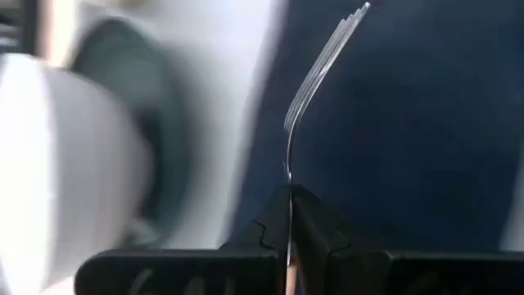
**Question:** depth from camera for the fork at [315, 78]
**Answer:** 126 millimetres

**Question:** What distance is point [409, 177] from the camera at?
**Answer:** 102 millimetres

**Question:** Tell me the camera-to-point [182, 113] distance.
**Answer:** 184 millimetres

